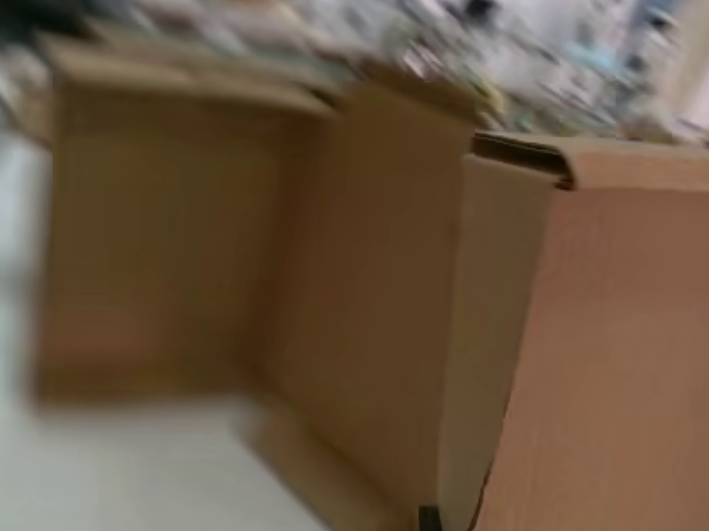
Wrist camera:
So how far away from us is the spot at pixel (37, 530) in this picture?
approximately 434 mm

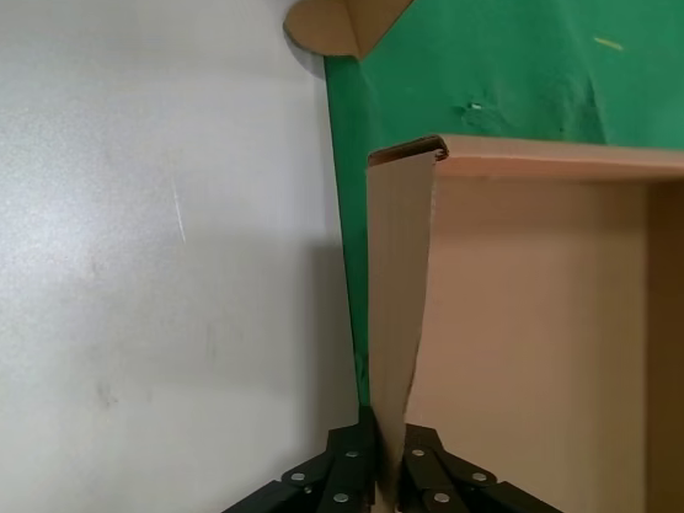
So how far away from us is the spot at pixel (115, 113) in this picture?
approximately 226 mm

